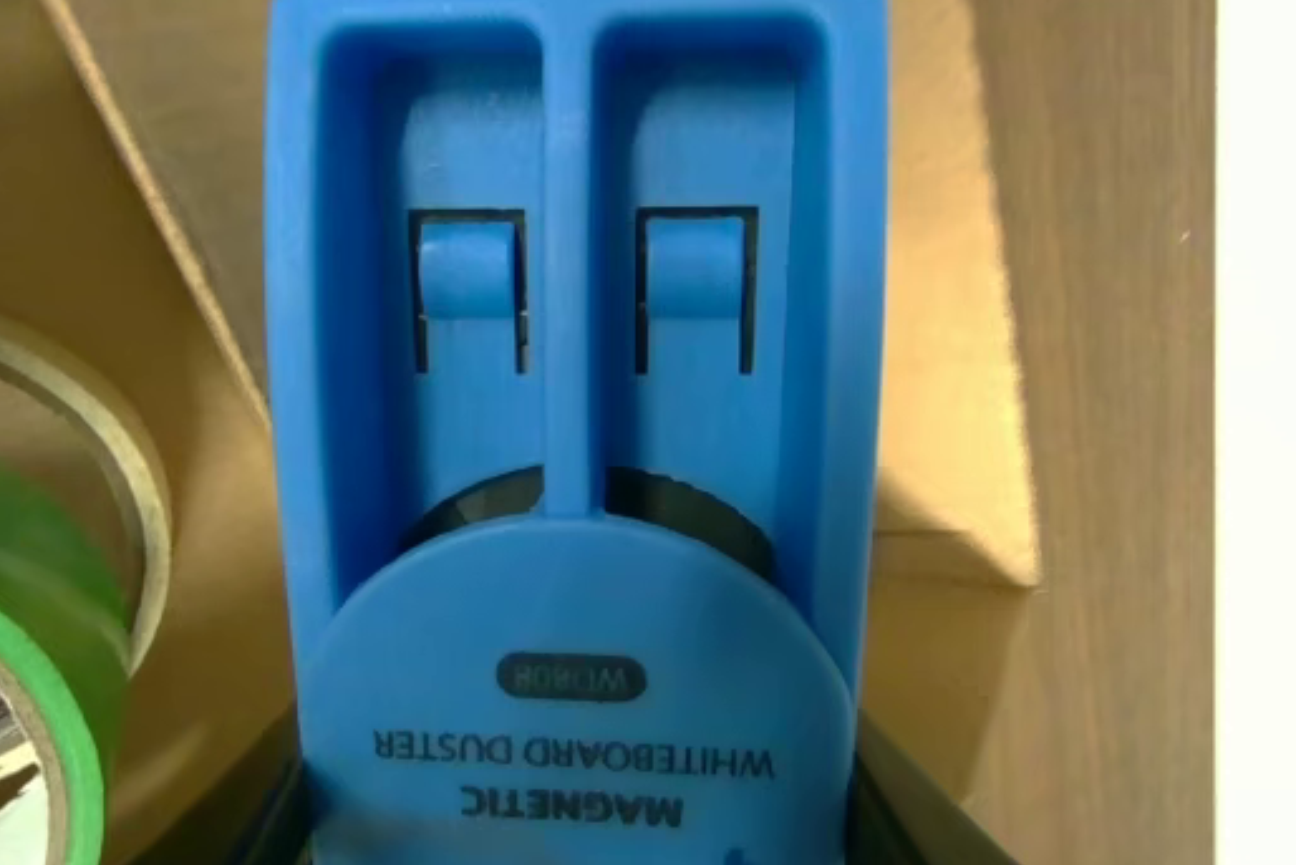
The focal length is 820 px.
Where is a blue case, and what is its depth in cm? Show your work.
Location: (576, 160)
Edges: (276, 436), (873, 436)
Size in the image = 873 − 276 = 597 px
Actual size ≈ 5.0 cm
Distance from the camera = focal length × actual size / size in the image = 820 × 5.0 / 597 = 6.9 cm
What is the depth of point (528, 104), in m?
0.07
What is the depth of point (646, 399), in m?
0.07
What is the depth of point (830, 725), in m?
0.07
